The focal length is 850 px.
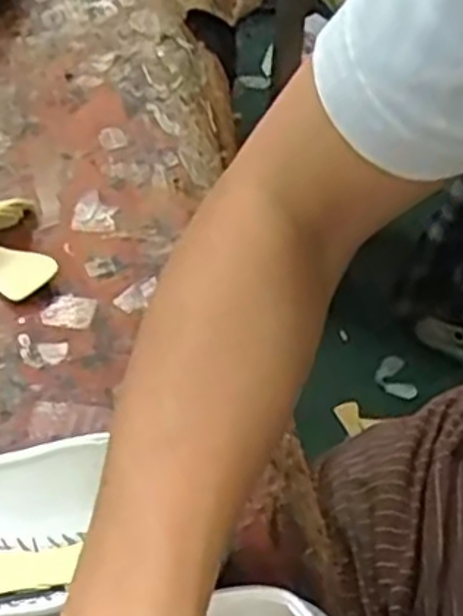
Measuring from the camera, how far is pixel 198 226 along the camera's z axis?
13.66 inches

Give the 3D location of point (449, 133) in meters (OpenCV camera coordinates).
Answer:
(0.069, -0.054, 0.290)

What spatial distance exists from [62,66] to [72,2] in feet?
0.26

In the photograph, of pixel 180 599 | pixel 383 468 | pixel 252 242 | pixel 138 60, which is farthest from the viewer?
pixel 138 60

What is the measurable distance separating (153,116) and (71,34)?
0.12 meters

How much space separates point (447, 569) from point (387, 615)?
0.145ft

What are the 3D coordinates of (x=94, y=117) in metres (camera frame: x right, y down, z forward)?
(-0.096, -0.129, 0.615)

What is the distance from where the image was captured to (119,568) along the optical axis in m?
0.26

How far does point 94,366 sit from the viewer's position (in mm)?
462

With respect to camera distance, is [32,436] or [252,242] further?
[32,436]

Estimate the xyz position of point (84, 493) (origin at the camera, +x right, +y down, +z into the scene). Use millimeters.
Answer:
(-67, 84, 377)

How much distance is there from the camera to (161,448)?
0.28 meters

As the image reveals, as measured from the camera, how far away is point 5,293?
19.85 inches

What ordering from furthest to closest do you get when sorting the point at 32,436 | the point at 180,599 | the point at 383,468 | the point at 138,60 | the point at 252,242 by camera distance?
the point at 138,60 > the point at 383,468 > the point at 32,436 > the point at 252,242 > the point at 180,599

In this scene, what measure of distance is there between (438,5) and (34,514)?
26.2 cm

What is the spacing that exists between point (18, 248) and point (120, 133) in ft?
0.43

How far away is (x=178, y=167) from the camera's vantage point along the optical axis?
0.58 m

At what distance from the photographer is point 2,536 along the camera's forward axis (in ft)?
1.25

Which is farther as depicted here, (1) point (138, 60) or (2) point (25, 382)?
(1) point (138, 60)

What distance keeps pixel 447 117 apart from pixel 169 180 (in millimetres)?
303

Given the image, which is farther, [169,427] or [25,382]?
[25,382]

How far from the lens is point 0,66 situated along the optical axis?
26.24 inches

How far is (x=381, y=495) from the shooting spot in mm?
466
